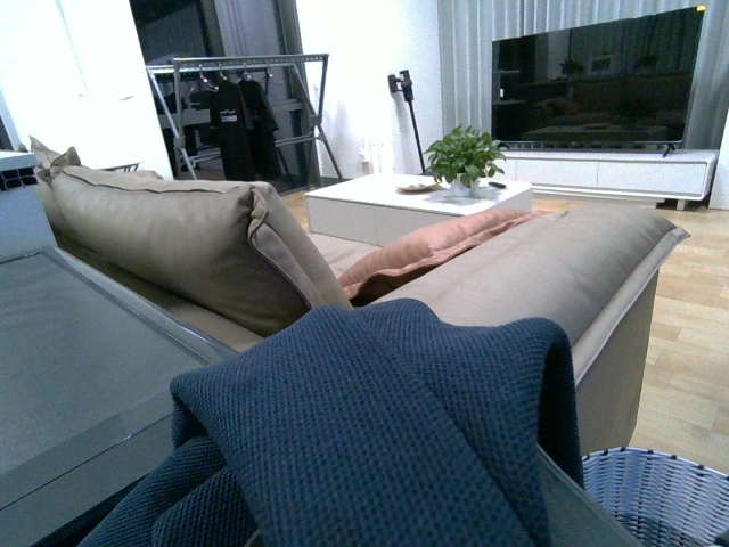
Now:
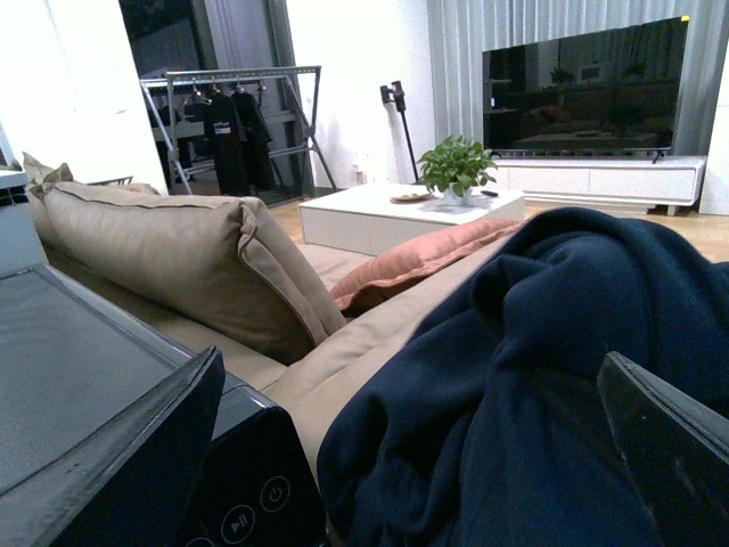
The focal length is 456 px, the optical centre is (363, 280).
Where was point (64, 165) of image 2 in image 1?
[71, 149]
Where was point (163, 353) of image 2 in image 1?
[177, 336]
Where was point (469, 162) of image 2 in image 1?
[478, 153]
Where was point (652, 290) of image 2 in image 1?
moved
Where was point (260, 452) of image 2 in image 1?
moved
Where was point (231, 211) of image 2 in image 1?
[242, 195]
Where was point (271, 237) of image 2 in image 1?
[282, 223]
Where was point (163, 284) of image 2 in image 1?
[171, 269]
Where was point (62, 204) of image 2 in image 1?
[69, 188]
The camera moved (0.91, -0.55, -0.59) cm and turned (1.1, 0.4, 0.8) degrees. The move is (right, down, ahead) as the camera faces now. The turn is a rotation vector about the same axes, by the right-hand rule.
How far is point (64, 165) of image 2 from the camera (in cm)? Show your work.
Same point in image 1: (71, 149)
Lens distortion: small
Corrected for the turn = (71, 149) rotated by (-1.1, -0.4, -0.8) degrees = (66, 162)
Disparity in y = 162 - 165 = -3 px, too small to triangulate
Estimated depth ~ 97.3 cm
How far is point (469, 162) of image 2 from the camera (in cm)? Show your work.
Same point in image 1: (478, 153)
Lens distortion: small
Corrected for the turn = (478, 153) rotated by (-1.1, -0.4, -0.8) degrees = (472, 161)
Disparity in x = 472 - 469 = 3 px, too small to triangulate
Estimated depth ~ 190.0 cm
